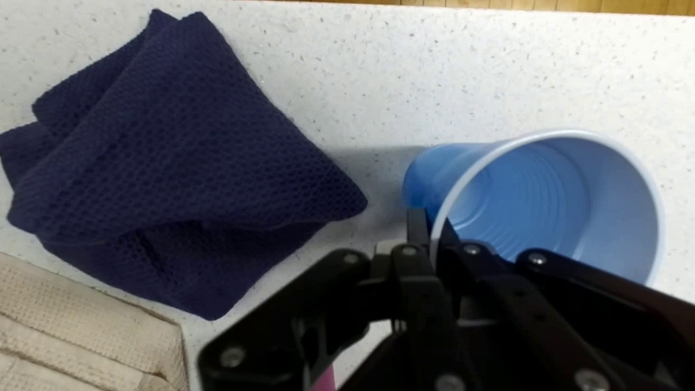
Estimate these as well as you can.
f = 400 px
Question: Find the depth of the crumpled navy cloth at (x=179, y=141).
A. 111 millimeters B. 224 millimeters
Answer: B.

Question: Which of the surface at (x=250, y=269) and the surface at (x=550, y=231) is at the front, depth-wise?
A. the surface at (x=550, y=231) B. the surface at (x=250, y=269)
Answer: A.

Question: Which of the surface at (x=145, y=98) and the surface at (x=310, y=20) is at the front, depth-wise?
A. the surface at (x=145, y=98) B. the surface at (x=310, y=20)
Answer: A.

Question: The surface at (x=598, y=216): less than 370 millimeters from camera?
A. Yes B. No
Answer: A.

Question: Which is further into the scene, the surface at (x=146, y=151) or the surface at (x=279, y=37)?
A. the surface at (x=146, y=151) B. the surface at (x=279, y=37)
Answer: B.

